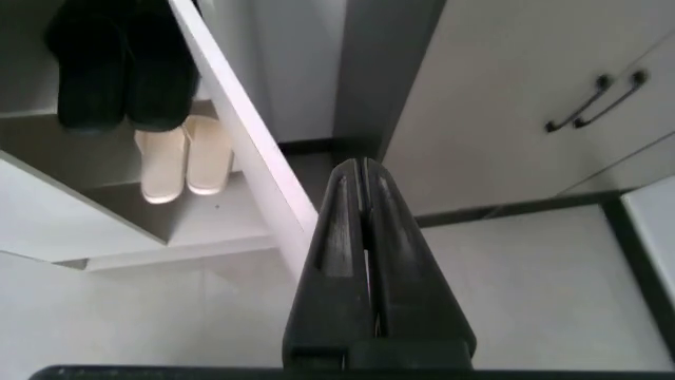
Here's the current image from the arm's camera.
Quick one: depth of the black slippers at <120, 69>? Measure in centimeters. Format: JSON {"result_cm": 43.0}
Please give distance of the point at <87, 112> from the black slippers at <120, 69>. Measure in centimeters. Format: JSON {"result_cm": 6.7}
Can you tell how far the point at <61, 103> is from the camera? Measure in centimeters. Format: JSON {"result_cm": 41.9}
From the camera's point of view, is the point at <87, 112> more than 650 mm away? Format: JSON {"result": false}
